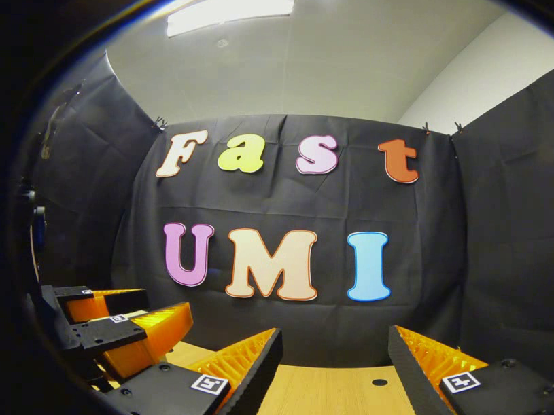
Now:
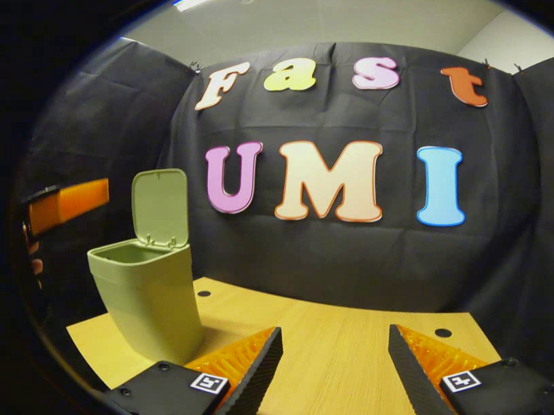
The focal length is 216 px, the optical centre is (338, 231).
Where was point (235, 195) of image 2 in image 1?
[191, 271]
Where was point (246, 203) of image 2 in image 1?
[200, 279]
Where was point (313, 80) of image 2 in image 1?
[260, 162]
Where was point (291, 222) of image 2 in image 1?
[240, 299]
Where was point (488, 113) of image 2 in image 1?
[417, 188]
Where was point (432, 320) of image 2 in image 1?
[370, 373]
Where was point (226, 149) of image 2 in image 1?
[182, 227]
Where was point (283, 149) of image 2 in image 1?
[231, 235]
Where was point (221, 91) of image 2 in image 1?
[180, 161]
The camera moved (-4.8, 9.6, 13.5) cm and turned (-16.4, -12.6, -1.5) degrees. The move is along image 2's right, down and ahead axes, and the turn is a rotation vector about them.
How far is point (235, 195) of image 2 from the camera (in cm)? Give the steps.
Same point in image 1: (191, 271)
Lens distortion: too large to triangulate
Depth by eye ≈ 75.3 cm
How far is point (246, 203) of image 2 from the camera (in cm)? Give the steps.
Same point in image 1: (200, 279)
Lens distortion: too large to triangulate
Depth by eye ≈ 74.6 cm
